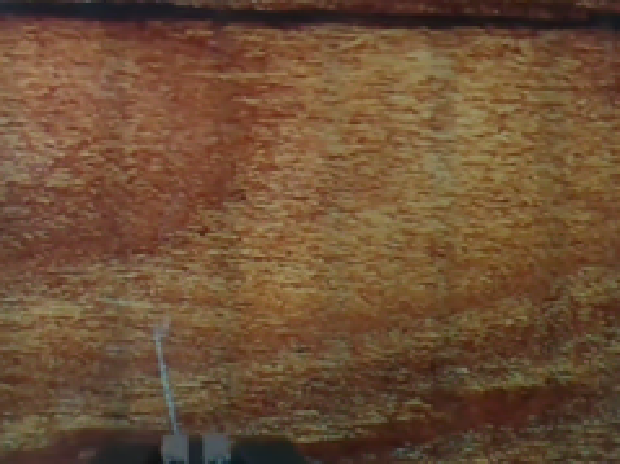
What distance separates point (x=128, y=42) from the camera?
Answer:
419 mm
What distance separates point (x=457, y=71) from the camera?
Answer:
428 mm
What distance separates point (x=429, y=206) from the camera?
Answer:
431 mm
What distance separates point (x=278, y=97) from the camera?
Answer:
424 mm
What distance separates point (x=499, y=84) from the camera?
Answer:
430 mm
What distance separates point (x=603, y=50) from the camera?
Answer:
432 mm
